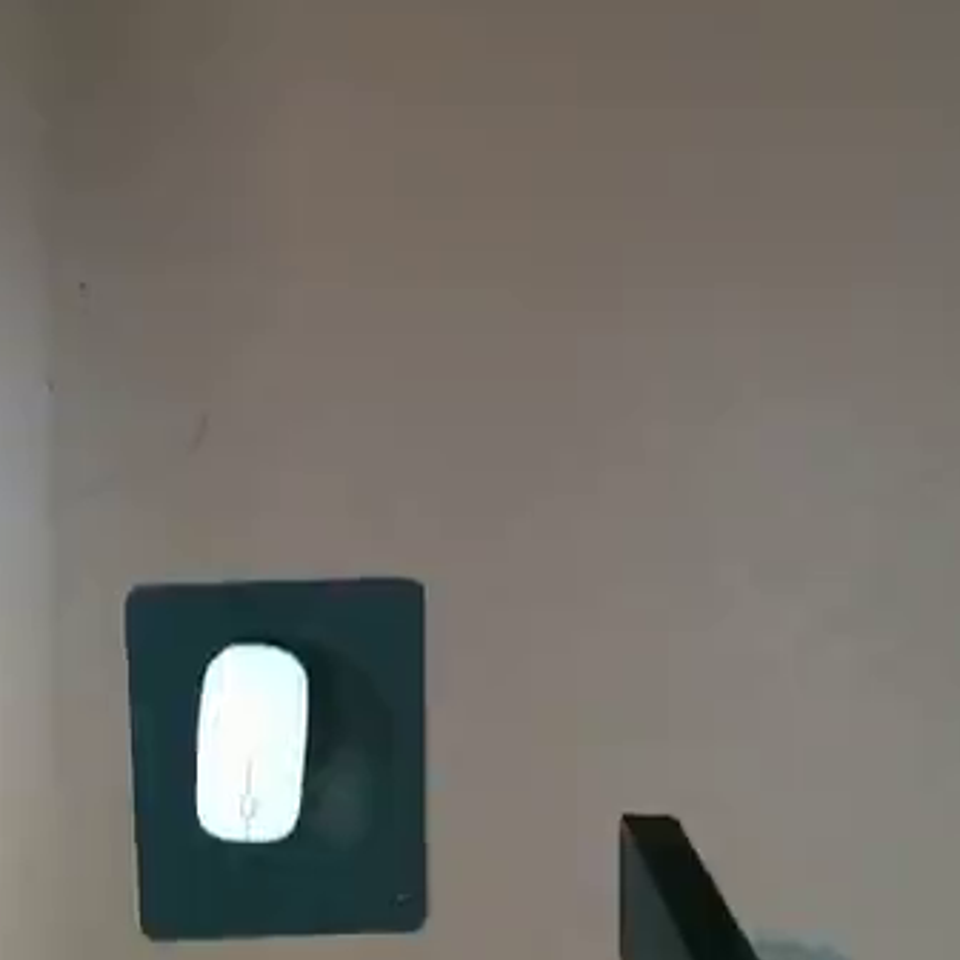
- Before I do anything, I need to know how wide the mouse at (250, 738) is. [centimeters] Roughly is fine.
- Approx. 6 cm.
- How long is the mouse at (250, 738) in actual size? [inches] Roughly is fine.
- Approx. 4 in.
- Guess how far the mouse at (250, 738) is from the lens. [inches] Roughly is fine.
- Approx. 23 in.
